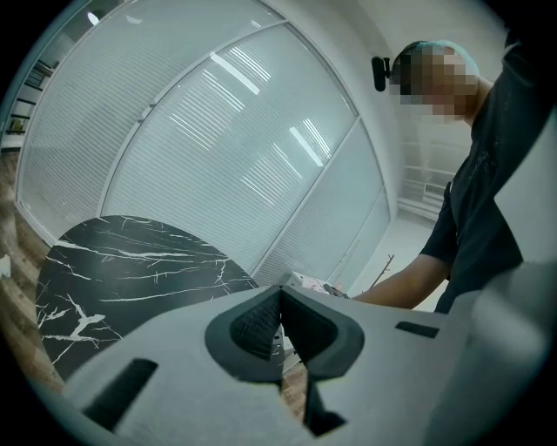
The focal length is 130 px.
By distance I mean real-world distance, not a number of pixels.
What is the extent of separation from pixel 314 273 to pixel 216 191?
48.99 inches

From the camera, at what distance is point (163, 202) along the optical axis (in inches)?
21.83

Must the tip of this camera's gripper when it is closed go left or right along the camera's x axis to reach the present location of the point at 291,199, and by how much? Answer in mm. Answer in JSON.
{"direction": "right", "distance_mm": 84}

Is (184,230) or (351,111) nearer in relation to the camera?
(184,230)

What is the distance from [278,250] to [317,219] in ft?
1.404

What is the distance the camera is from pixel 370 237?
180.0 cm

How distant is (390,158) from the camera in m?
1.441

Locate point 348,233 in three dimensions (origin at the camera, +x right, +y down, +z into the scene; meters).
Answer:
(0.810, 0.138, 1.433)

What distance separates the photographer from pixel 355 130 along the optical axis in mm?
1016

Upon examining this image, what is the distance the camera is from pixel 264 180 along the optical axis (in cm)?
79.8

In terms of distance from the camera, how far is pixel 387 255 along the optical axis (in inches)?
76.62

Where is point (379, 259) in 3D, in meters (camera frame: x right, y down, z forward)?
(1.828, 0.690, 2.004)

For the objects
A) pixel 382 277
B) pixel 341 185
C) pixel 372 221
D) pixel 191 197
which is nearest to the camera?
pixel 191 197

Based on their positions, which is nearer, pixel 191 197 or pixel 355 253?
pixel 191 197

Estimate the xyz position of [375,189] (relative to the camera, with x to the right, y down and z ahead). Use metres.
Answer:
(1.260, -0.417, 1.475)

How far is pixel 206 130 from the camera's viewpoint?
0.549 meters

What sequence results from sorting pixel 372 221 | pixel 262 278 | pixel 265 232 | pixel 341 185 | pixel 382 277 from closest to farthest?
1. pixel 265 232
2. pixel 262 278
3. pixel 341 185
4. pixel 372 221
5. pixel 382 277

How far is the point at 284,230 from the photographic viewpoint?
0.969 meters

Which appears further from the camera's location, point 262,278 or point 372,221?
point 372,221

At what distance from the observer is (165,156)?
1.619 ft

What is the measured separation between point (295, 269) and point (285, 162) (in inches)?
36.49

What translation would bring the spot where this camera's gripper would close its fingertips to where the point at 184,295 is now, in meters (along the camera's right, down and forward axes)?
(-0.291, 0.170, 0.204)

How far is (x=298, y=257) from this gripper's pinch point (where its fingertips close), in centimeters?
109.4

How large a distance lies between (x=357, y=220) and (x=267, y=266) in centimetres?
118.3

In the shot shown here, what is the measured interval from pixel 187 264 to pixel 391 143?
8.209ft

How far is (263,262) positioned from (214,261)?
0.441 m

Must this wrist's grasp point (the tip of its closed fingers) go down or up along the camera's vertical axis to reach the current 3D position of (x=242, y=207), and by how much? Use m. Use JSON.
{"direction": "up", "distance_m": 0.136}
